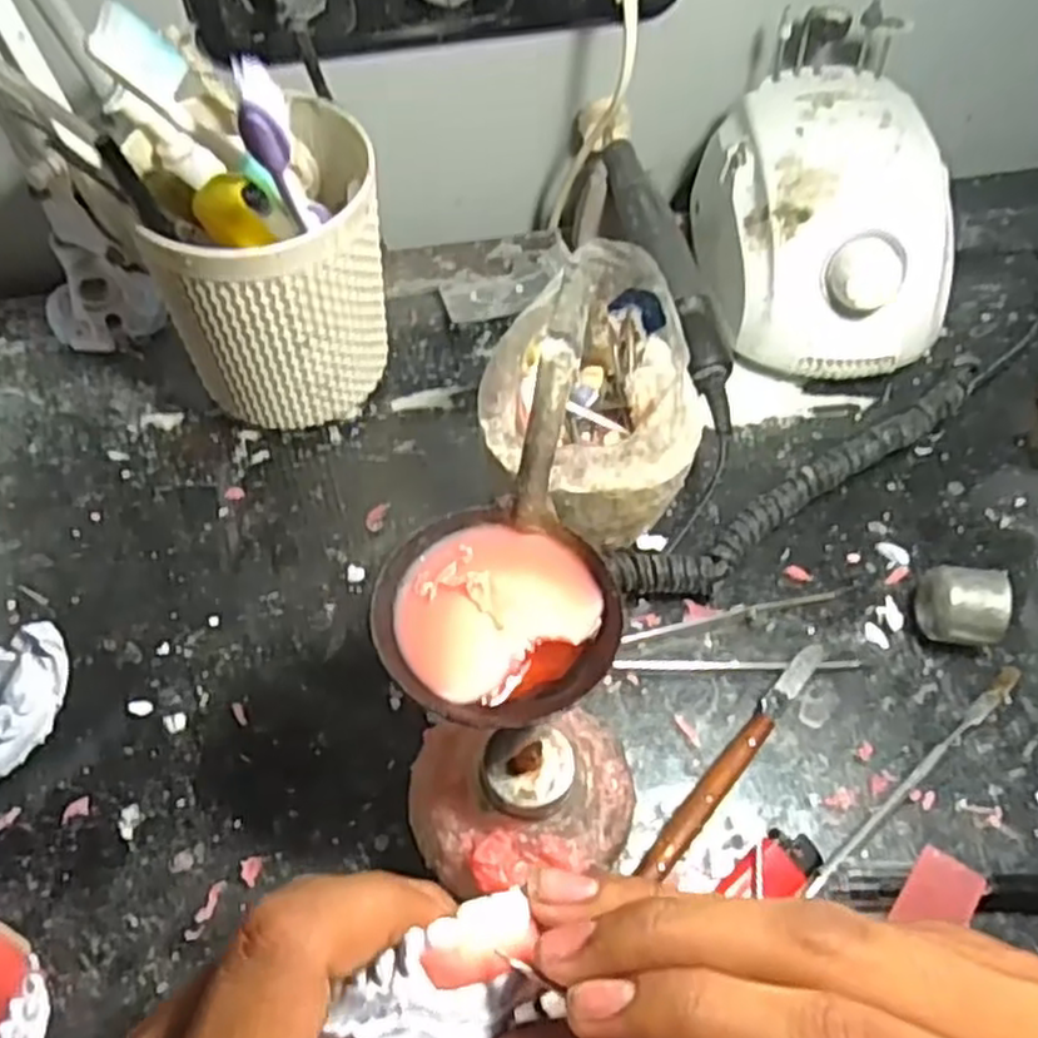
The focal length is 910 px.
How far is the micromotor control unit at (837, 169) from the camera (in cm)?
44.2
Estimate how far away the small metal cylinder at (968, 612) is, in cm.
37.1
